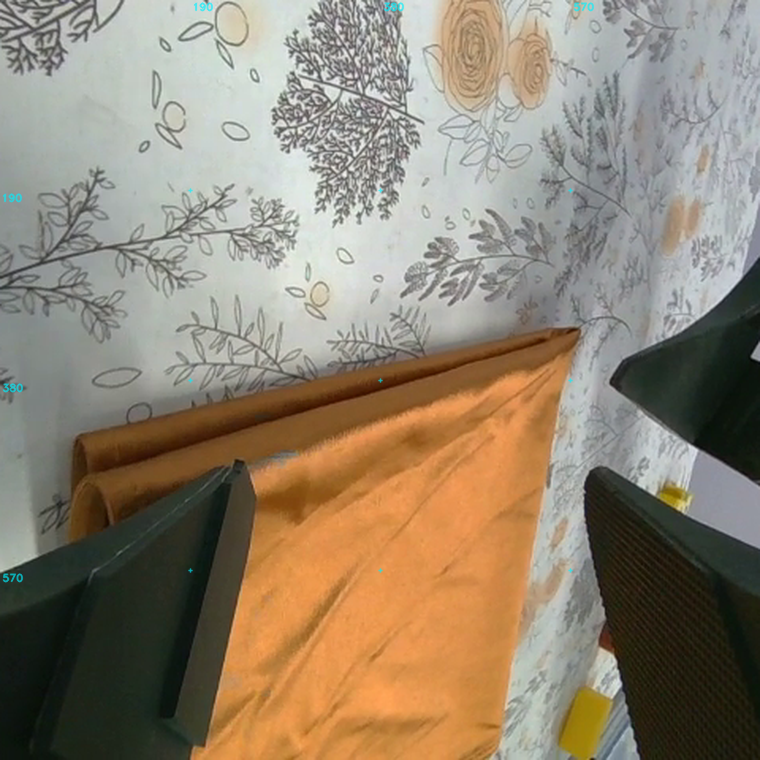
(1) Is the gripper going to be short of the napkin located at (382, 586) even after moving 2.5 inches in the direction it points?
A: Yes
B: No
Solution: B
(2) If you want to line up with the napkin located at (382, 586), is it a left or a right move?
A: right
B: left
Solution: B
